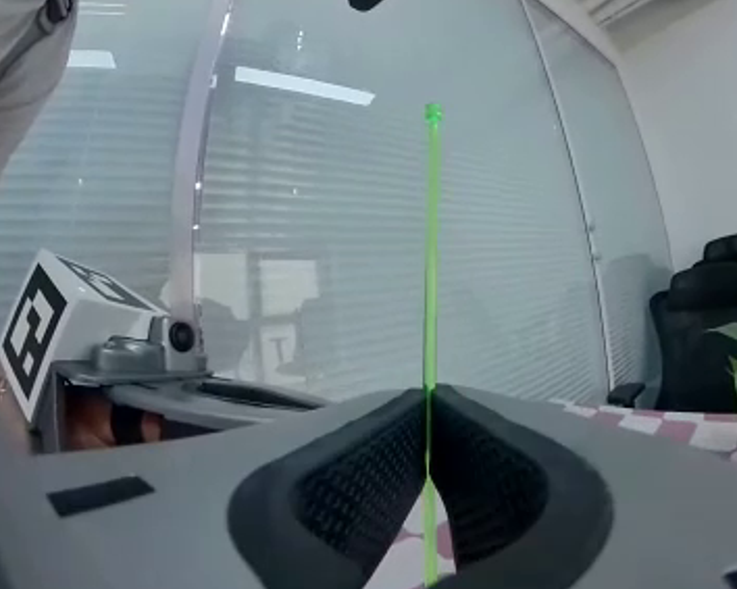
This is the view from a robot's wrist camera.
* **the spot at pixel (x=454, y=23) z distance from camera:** 72.4 centimetres
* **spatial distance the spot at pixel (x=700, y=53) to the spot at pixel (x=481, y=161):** 226.7 centimetres
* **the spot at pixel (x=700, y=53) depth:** 96.8 centimetres
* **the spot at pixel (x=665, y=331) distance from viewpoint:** 99.5 centimetres
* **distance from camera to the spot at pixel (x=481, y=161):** 71.5 centimetres
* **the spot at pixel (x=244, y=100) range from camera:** 50.0 centimetres
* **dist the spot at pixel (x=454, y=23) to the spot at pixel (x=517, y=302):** 86.9 centimetres
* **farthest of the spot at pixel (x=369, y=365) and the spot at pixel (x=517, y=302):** the spot at pixel (x=517, y=302)
